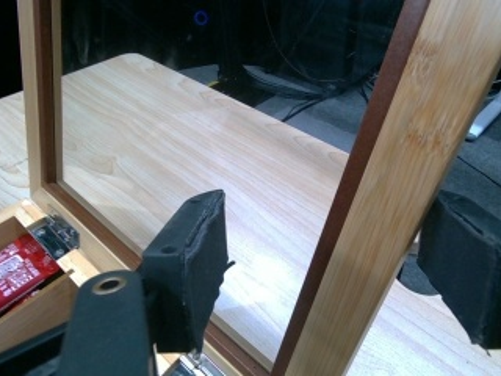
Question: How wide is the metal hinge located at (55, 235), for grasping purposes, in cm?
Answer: I'd put it at 2.1 cm.

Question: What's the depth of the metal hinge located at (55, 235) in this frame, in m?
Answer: The metal hinge located at (55, 235) sits about 0.205 m away.

